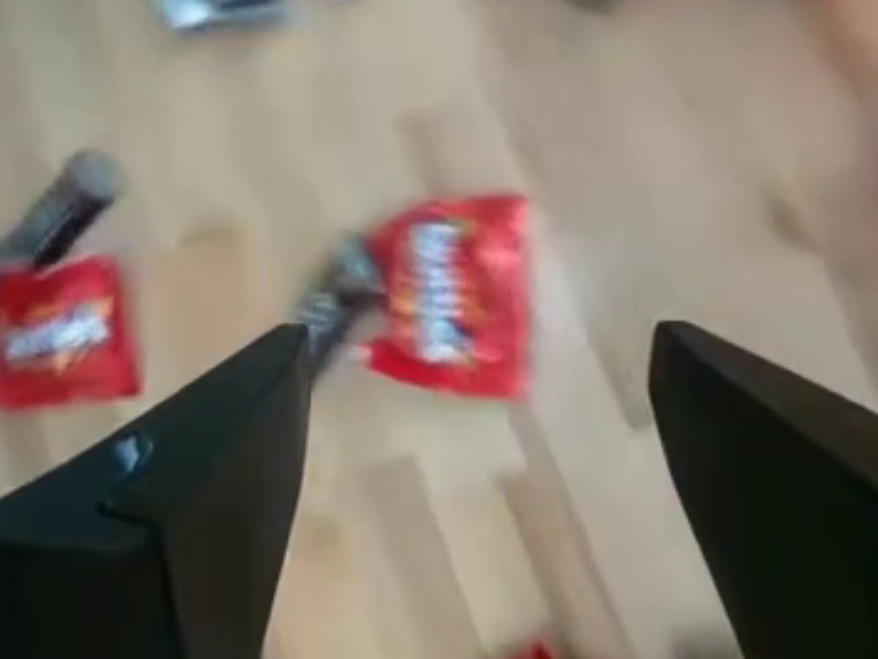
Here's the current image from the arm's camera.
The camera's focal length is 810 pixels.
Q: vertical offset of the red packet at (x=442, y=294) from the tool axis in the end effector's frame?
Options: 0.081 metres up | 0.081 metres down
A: 0.081 metres down
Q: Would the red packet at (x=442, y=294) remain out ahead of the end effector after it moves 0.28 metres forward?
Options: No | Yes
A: No
